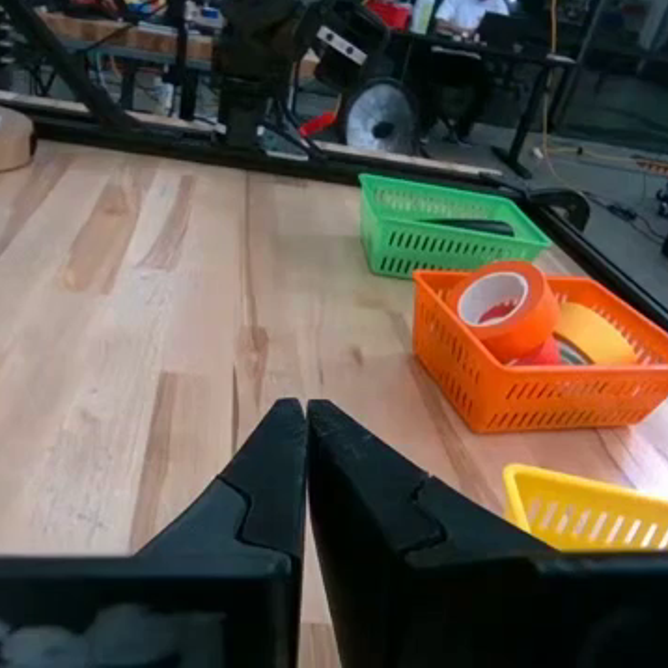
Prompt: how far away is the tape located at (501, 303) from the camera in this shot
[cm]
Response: About 36.8 cm from the camera.

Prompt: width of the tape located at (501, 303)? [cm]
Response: The tape located at (501, 303): about 5.1 cm.

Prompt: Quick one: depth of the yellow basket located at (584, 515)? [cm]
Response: 25.4 cm or so.

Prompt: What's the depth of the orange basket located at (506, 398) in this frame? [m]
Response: Roughly 0.339 m.

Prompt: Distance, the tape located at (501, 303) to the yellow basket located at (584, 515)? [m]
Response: They're about 0.148 m apart.

